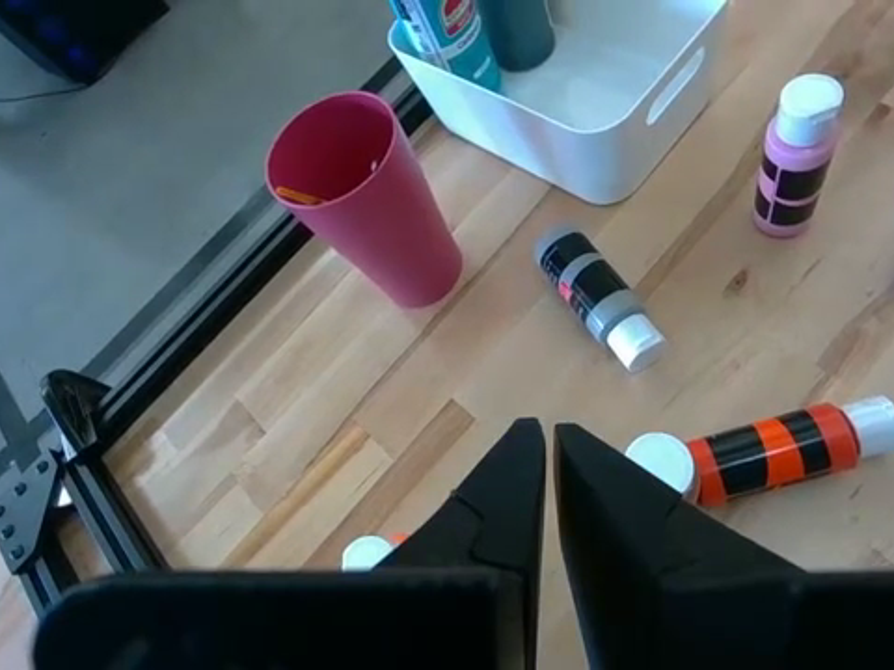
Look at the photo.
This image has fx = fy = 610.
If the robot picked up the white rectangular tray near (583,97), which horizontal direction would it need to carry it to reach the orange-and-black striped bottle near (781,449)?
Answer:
right
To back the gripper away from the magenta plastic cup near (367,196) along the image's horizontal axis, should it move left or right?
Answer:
right
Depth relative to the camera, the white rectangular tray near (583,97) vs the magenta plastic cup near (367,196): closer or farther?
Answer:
farther
